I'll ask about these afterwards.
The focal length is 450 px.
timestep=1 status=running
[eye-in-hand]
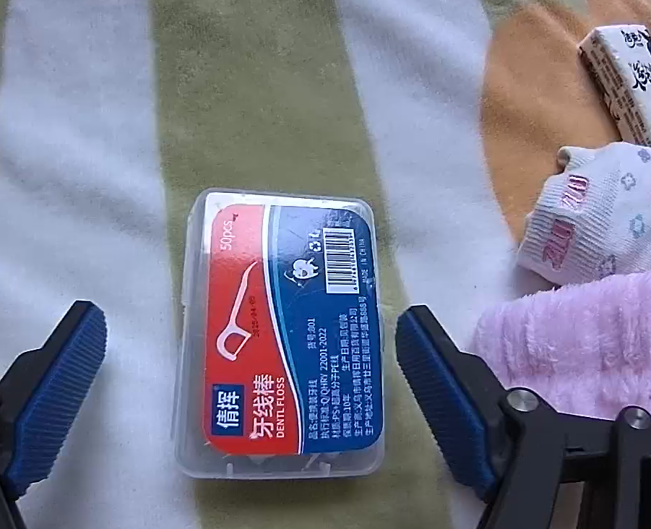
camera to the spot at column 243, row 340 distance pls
10.2 cm.
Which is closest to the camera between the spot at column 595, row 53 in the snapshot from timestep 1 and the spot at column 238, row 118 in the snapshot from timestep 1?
The spot at column 238, row 118 in the snapshot from timestep 1.
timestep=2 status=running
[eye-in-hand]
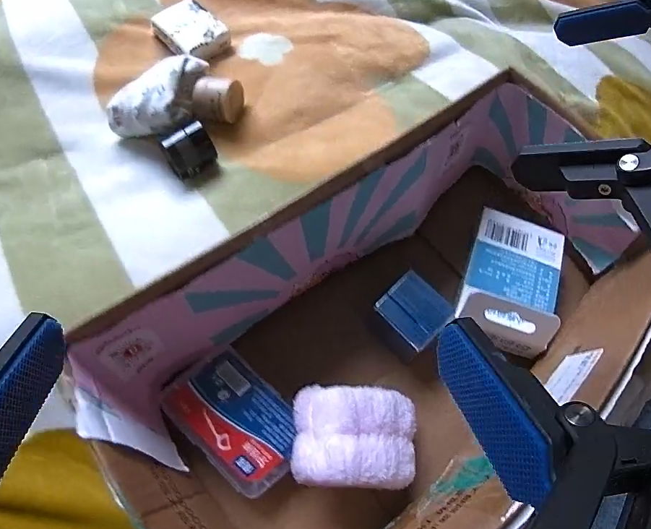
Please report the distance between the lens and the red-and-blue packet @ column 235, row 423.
22.5 cm.
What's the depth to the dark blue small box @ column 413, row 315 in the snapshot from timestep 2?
25.2 cm.
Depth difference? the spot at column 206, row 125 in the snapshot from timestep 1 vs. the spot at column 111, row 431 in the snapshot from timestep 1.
2.5 cm.
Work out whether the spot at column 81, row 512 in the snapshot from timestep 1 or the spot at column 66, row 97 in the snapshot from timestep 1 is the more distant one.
The spot at column 66, row 97 in the snapshot from timestep 1.
